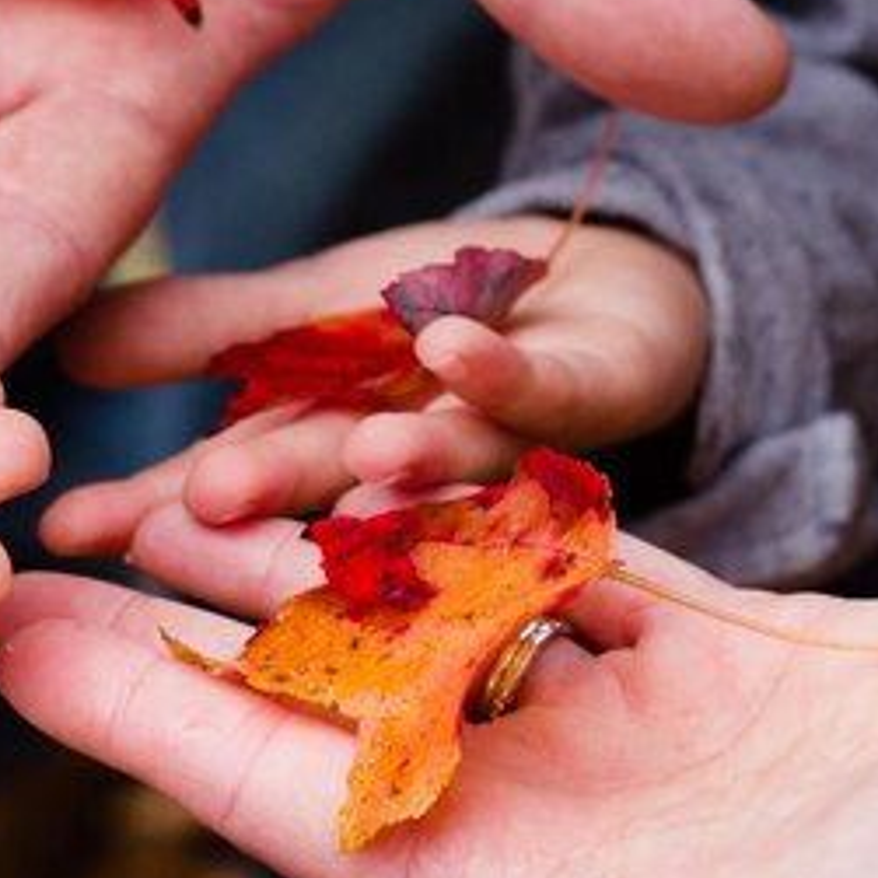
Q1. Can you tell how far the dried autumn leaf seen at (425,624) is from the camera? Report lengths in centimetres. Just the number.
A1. 38.4

